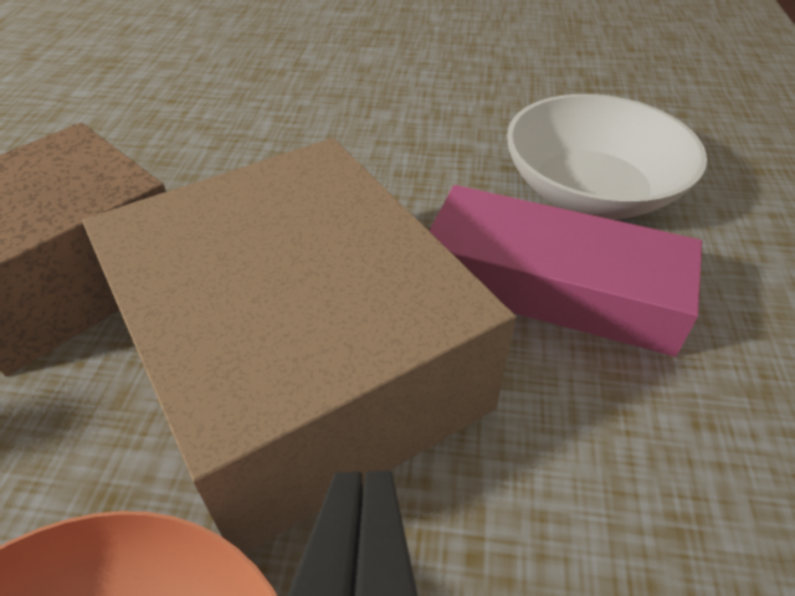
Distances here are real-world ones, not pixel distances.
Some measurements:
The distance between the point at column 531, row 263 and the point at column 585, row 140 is 8.1 inches.
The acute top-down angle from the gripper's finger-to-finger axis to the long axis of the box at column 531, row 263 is 22 deg.
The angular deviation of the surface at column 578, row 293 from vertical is 0 deg.
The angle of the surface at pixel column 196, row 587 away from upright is 48 deg.
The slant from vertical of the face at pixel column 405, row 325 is 90 deg.
